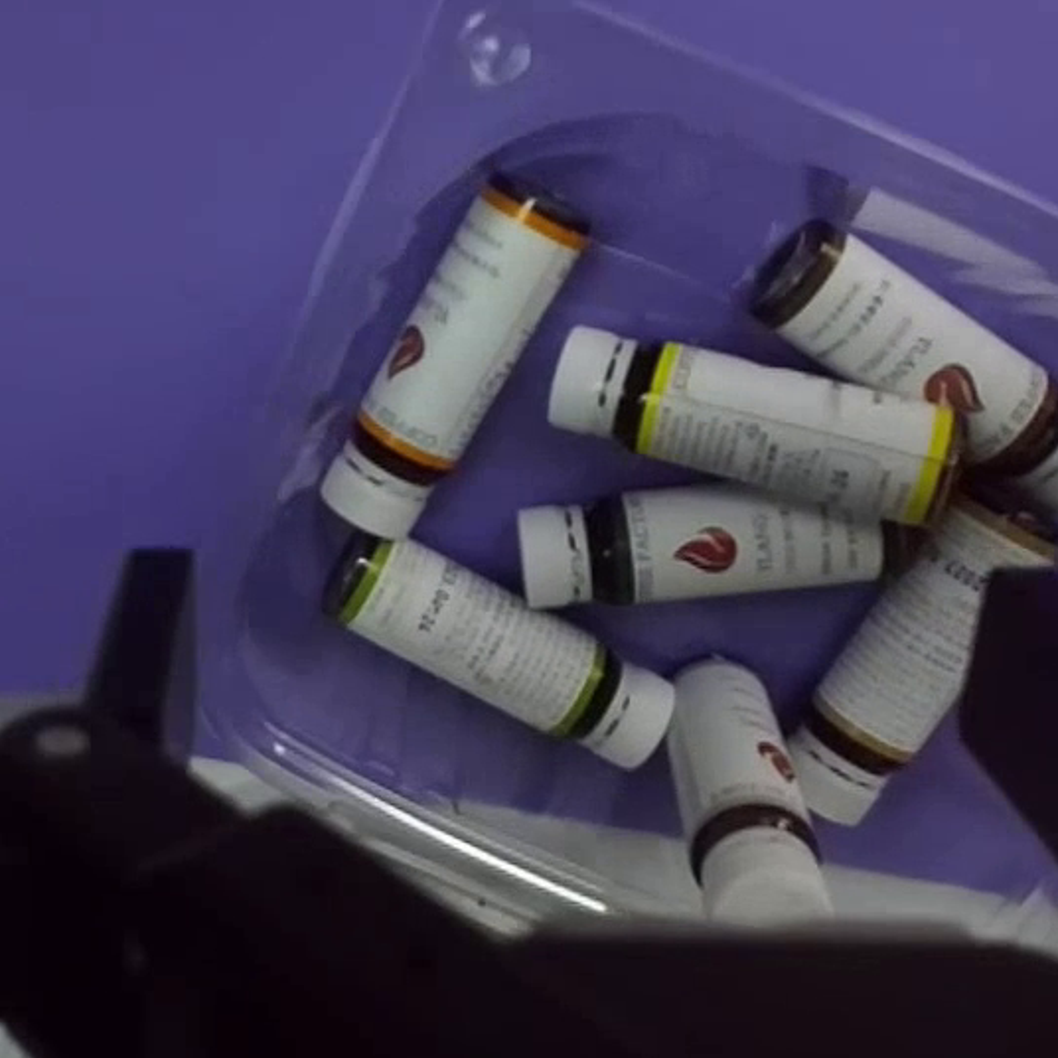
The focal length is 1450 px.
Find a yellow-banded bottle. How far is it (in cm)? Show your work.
Position in the image: (786, 423)
Edges: (553, 379), (952, 474)
Span in pixels = sqrt((952 - 553)^2 + (474 - 379)^2) = 410 px
Physical span ≈ 7.8 cm
Depth = focal length * physical span / span in pixels = 1450 * 7.8 / 410 = 27.6 cm
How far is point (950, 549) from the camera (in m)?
0.30
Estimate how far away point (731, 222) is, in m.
0.31
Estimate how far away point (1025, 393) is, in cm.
28.8
